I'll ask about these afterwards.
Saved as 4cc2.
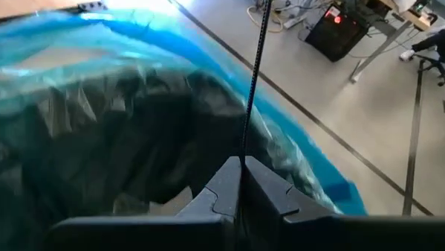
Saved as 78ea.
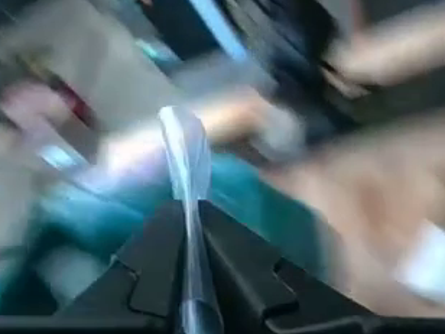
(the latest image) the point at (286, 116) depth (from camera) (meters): 0.6
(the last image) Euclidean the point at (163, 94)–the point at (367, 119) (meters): 2.2
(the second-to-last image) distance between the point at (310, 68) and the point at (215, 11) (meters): 1.2
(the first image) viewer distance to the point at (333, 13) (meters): 2.7
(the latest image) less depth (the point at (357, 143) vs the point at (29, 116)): point at (357, 143)
